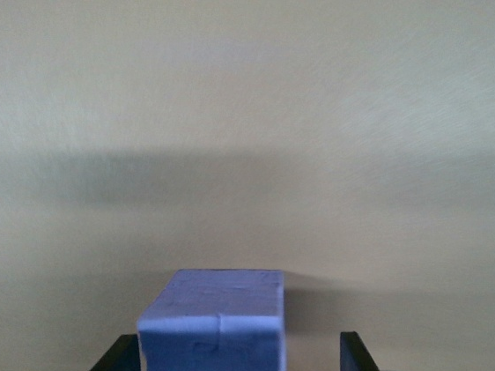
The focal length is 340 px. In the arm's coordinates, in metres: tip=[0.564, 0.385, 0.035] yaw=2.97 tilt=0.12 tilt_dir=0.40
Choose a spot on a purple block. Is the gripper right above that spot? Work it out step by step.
Purple block: pixel (216, 353)
Going straight down, the gripper lands at: (241, 337)
Error right in the image ≈ -0.005 m
Error up in the image ≈ 0.008 m (as if seen from straight overhead; perspective puts the point's pixel below the landing spot)
Image right, in the arm's axes = (cos(yaw), sin(yaw)) = (cos(2.97), sin(2.97)) = (-0.985, 0.171)
Image up, in the arm's axes = (-sin(yaw), cos(yaw)) = (-0.171, -0.985)
Move = error right × image right + error up × image up = -0.005 × (-0.985, 0.171) + 0.008 × (-0.171, -0.985) = (0.004, -0.009) m
Goal = tip + move = (0.564, 0.385) + (0.004, -0.009) = (0.568, 0.376) m
Distance to move = √(0.004² + (-0.009)²) = 0.010 m
Lined up (within 0.02 m)? 0.010 < 0.02, so yes
